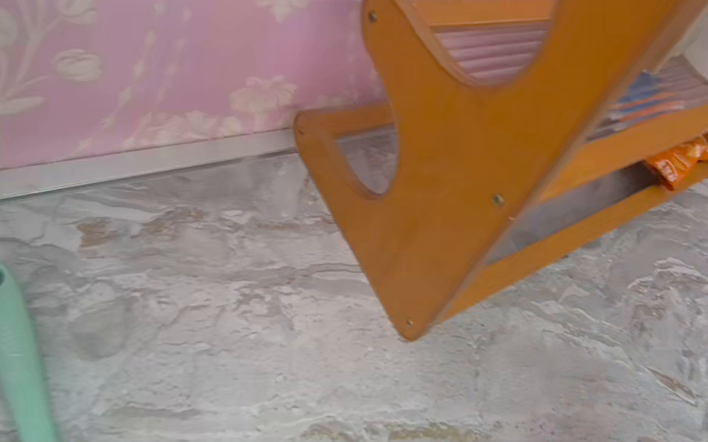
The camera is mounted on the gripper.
[INFO] the point at (253,153) observed depth: 414mm
[INFO] the point at (705,233) camera range: 512mm
[INFO] camera-to-point at (177,228) distance: 365mm
[INFO] closer to viewer the point at (224,441) vs the point at (190,54): the point at (224,441)
[INFO] estimated depth of the point at (141,72): 359mm
[INFO] the point at (511,273) camera depth: 385mm
